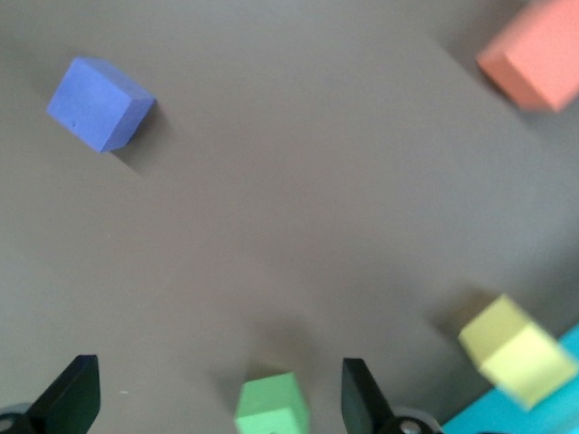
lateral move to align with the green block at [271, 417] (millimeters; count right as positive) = +34
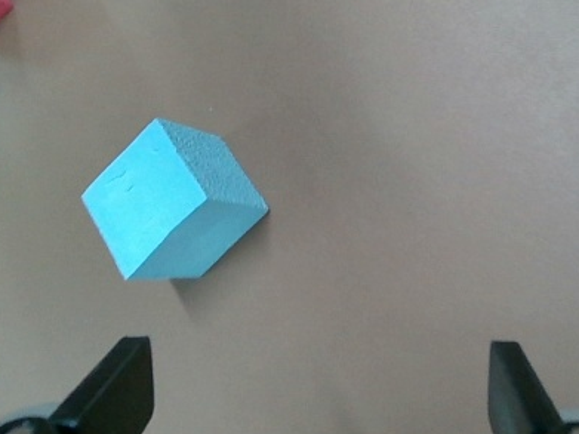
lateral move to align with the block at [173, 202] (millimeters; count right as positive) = -83
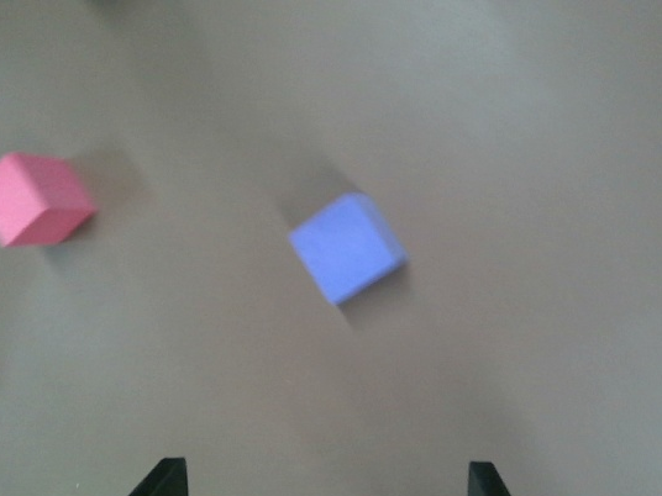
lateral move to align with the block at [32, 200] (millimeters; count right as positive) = -281
